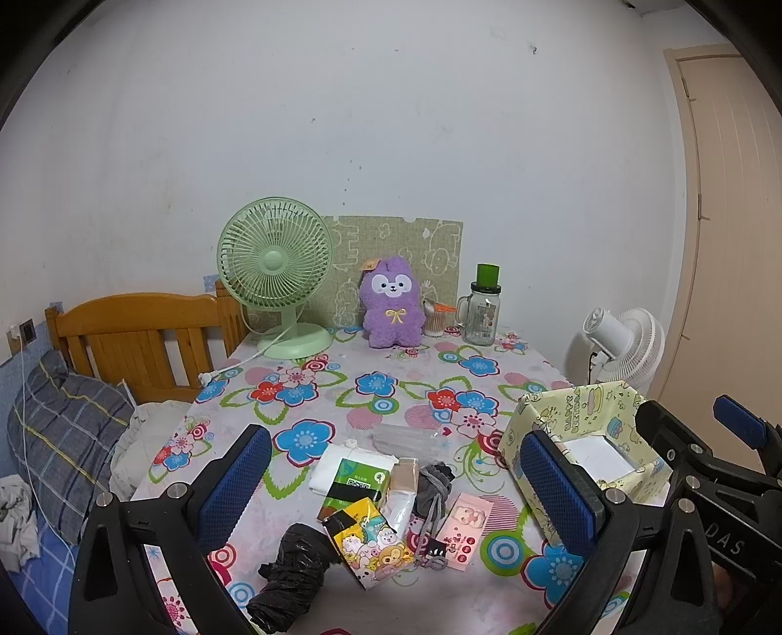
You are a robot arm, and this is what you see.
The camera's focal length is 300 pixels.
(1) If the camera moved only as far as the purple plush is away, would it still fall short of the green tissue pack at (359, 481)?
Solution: No.
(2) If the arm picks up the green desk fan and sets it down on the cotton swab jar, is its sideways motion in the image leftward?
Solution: No.
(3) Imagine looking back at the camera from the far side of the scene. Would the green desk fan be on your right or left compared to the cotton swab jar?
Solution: Right.
